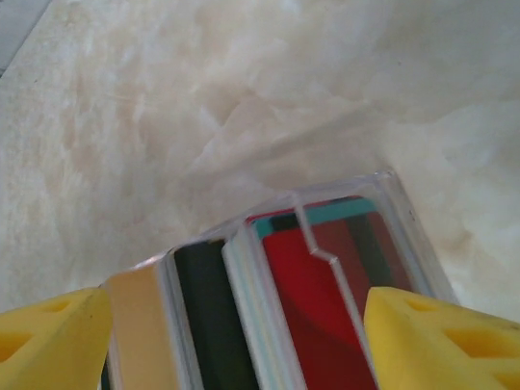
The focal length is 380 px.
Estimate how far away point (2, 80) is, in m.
0.682
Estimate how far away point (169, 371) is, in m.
0.137
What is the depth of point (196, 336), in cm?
13.8
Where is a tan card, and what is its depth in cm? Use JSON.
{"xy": [140, 332], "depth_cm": 14.9}
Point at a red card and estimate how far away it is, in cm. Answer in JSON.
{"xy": [313, 299], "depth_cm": 12.5}
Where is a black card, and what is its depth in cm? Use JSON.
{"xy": [207, 313], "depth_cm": 14.0}
